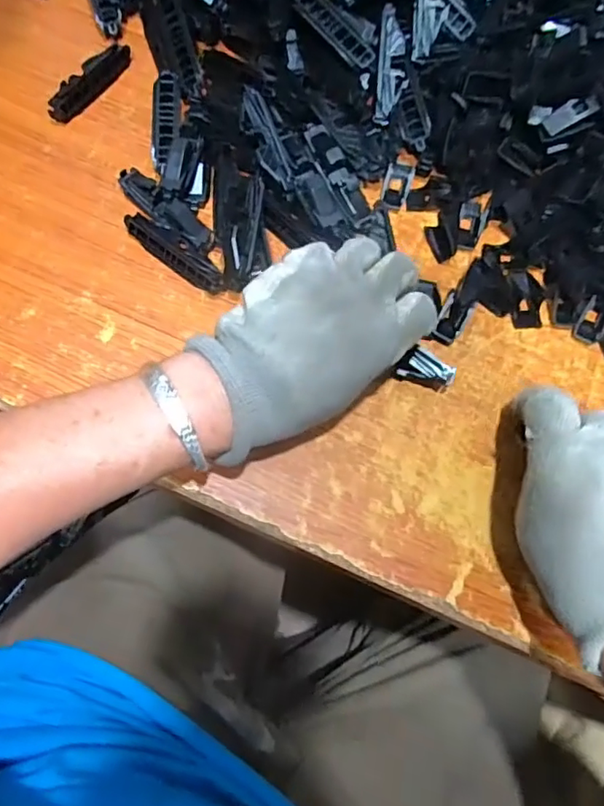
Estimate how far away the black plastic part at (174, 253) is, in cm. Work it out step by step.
Opposite edges: (126, 215), (225, 288)
Actual span ~ 8.2 cm
Span in the image = sqrt((225 - 126)**2 + (288 - 215)**2) = 123 px
Focal length ~ 560 px
Distance from the camera = focal length * actual span / span in the image = 560 * 8.2 / 123 = 37.3 cm
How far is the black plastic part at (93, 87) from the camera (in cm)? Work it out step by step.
Opposite edges: (50, 117), (128, 46)
Actual span ~ 7.9 cm
Span in the image = sqrt((128 - 50)**2 + (117 - 46)**2) = 105 px
Distance from the camera = focal length * actual span / span in the image = 560 * 7.9 / 105 = 42.1 cm
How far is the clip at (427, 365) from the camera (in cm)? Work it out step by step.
Opposite edges: (400, 359), (449, 385)
Actual span ~ 3.5 cm
Span in the image = sqrt((449 - 400)**2 + (385 - 359)**2) = 55 px
Distance from the camera = focal length * actual span / span in the image = 560 * 3.5 / 55 = 35.6 cm
